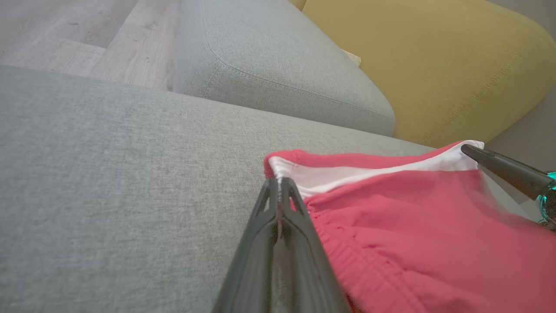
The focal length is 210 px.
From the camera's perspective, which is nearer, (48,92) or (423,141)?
(48,92)

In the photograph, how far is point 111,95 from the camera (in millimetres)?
152

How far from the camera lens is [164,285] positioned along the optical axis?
0.085m

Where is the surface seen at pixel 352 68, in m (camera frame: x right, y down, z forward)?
(0.225, -0.296, 0.636)

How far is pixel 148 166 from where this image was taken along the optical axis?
12.0 cm

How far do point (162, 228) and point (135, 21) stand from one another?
1.351 meters

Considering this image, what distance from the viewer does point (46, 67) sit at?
0.603 metres

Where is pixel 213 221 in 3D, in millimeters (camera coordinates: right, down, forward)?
(-34, 29, 112)

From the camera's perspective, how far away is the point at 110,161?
0.370 ft

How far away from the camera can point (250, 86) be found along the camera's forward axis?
1.237ft

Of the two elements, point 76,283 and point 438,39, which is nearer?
point 76,283

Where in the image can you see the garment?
[412,243]

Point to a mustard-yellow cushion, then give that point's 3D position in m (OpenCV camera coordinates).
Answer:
(434,65), at (0.436, -0.282, 0.576)

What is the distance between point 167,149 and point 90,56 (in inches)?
36.28

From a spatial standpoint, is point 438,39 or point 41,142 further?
point 438,39

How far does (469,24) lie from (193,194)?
0.767 meters

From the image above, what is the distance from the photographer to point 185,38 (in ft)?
1.567

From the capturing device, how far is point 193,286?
0.088 m

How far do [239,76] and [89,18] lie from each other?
40.50 inches
